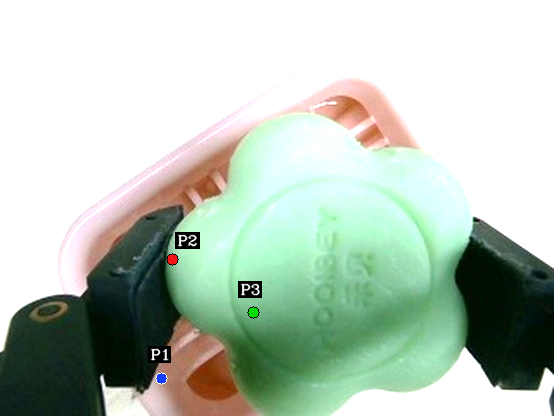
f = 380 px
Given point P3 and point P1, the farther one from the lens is point P1.
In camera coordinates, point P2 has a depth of 76 mm.
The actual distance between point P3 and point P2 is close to 20 mm.
